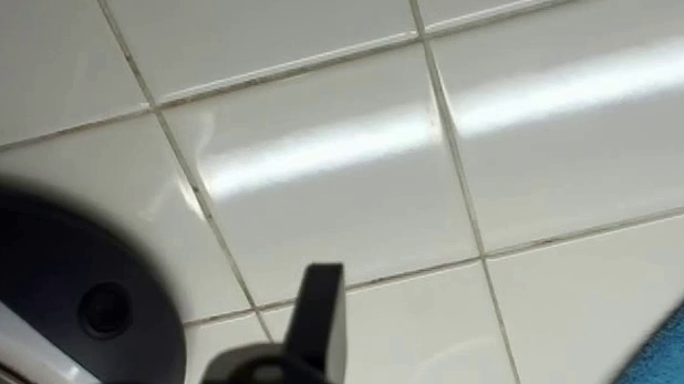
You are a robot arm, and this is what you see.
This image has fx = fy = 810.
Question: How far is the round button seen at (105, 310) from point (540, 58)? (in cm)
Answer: 21.1 centimetres

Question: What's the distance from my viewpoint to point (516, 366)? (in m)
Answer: 0.414 metres

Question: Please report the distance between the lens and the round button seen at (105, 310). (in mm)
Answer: 357 millimetres

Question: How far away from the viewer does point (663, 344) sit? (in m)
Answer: 0.392 metres

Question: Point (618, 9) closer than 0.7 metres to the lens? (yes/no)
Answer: Yes

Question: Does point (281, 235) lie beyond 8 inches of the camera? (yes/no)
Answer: Yes

